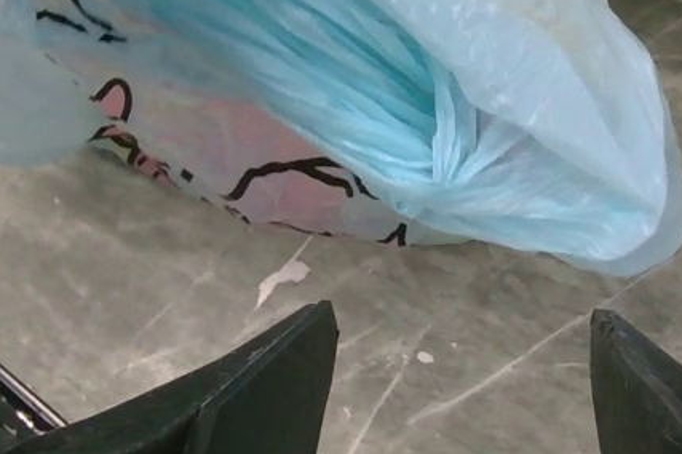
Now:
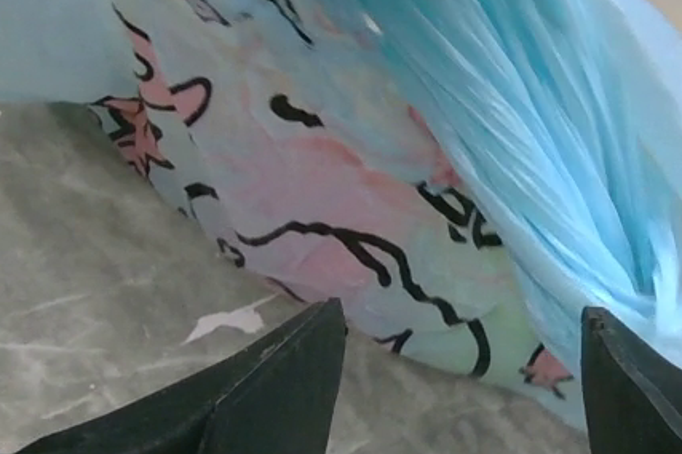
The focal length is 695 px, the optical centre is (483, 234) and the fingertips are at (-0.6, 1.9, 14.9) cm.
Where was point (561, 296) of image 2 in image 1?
[377, 188]
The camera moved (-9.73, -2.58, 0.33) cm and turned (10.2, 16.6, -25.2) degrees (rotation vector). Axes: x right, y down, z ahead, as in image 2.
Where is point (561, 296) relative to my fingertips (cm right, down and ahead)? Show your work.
Match in image 1: (377, 188)
Lens distortion: small
Corrected for the turn = (377, 188) rotated by (-10.2, -16.6, 25.2) degrees = (167, 219)
Parallax in x = 167 - 561 = -394 px
Pixels from centre = 167 - 483 = -316 px
Depth = (focal length * move right - pixels from centre * move ahead) / parallax = (695 * (-9.73) - (-316) * 0.33) / (-394) = (-6762.35 - (-104.28)) / (-394) = -6658.07 / (-394) = 16.9 cm
Right of the camera = (x - centre x) * depth / focal length = (561 - 483) * 16.9 / 695 = 1.9 cm
Down from the camera = (y - centre y) * depth / focal length = (296 - 234) * 16.9 / 695 = 1.5 cm
Offset = (right, down, depth) - fingertips = (1.9, 1.5, 16.9) - (-0.6, 1.9, 14.9) = (2.5, -0.4, 2.0) cm
If I closed now, would that point be between the fingertips? no
